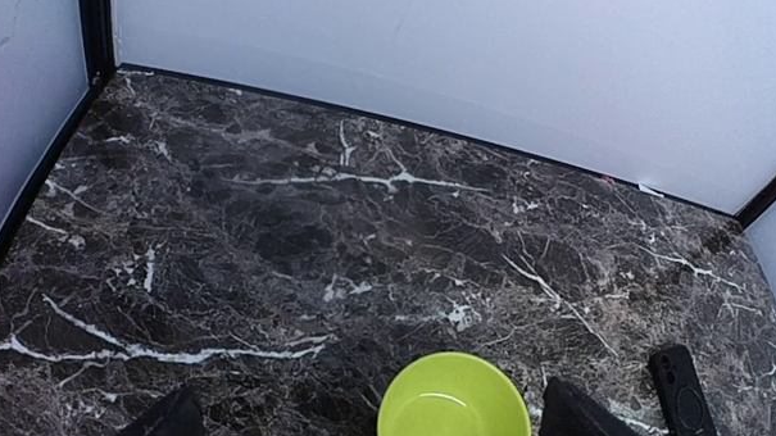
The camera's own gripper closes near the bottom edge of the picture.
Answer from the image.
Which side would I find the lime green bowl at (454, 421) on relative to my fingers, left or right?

right

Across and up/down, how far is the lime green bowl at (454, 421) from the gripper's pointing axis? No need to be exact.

3 inches to the right and 8 inches down

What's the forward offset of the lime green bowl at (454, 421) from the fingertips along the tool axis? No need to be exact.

5 inches

